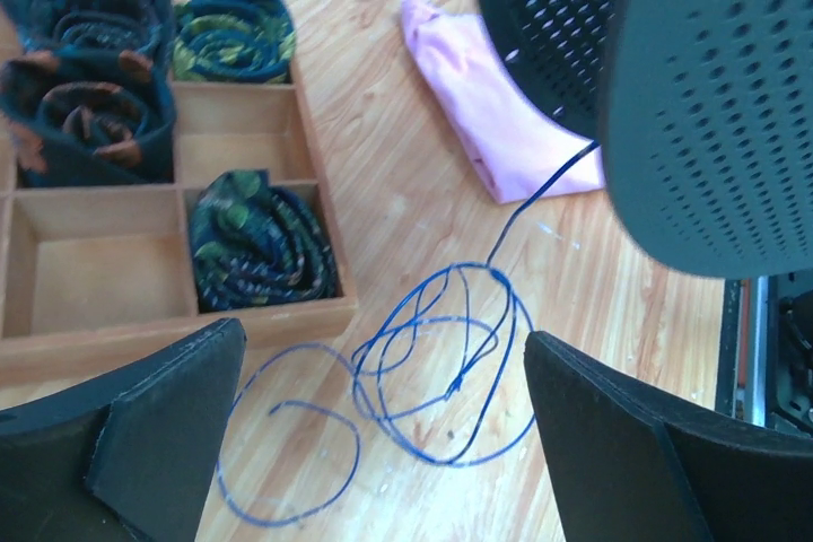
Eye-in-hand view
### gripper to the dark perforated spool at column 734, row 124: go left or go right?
right

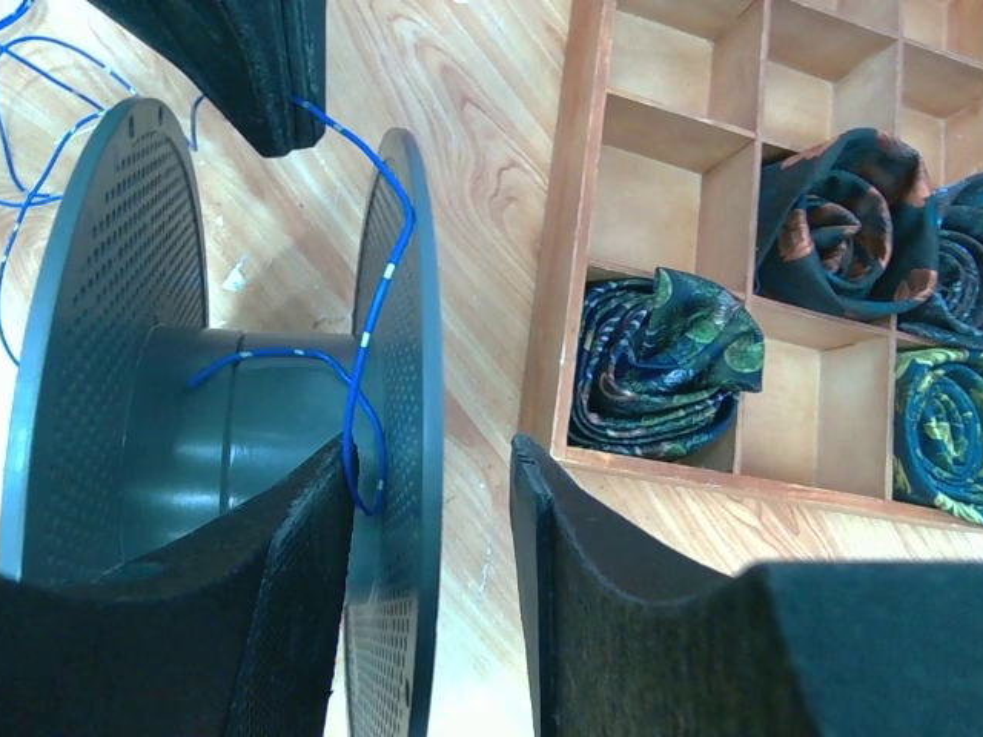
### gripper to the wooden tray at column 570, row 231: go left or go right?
right

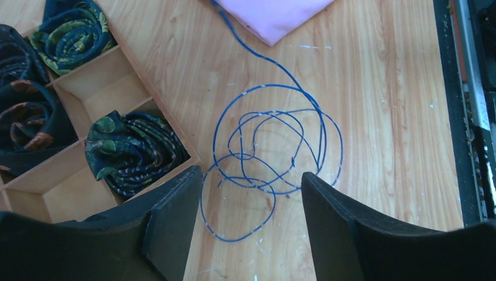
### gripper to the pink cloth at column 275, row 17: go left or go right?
right

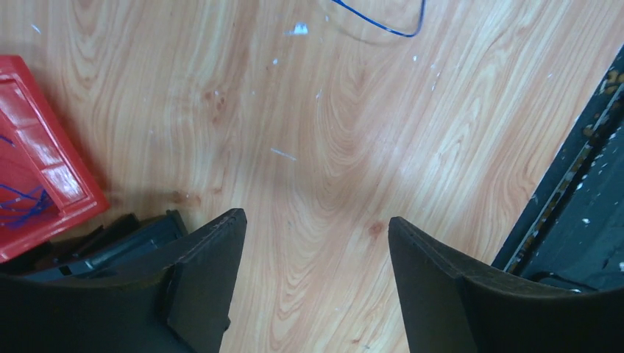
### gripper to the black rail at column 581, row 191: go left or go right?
right

